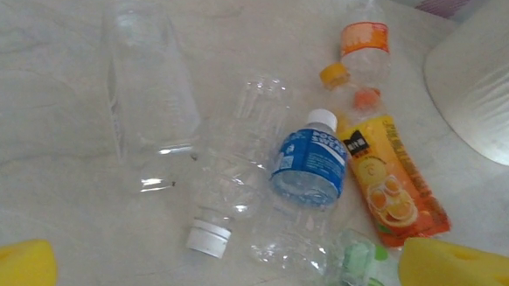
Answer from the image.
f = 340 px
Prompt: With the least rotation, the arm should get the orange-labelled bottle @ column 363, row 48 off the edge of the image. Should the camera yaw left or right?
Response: Left

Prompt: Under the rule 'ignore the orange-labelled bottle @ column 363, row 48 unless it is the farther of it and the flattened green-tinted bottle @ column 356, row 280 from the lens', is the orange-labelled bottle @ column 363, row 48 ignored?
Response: No

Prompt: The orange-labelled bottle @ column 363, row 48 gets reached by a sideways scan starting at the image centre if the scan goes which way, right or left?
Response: Right

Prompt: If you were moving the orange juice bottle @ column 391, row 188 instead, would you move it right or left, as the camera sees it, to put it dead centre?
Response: Left

